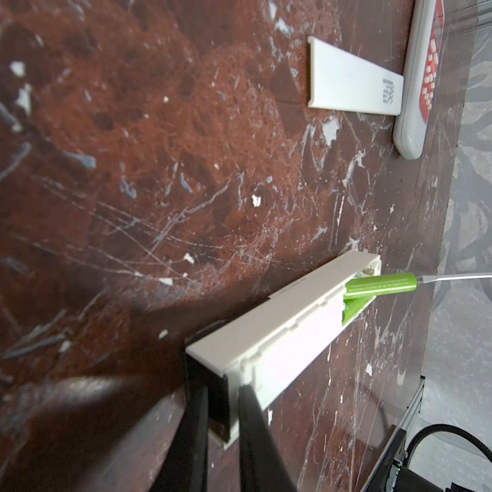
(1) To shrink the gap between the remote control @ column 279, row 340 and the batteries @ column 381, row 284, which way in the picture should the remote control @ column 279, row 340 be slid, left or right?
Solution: right
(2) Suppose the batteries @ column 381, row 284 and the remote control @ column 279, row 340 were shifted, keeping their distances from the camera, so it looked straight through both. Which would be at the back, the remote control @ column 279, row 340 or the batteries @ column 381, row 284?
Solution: the batteries
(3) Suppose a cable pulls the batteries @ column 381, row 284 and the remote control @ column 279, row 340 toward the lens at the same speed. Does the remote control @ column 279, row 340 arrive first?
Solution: yes
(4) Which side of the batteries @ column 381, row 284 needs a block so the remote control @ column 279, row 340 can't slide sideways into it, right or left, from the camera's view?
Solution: left
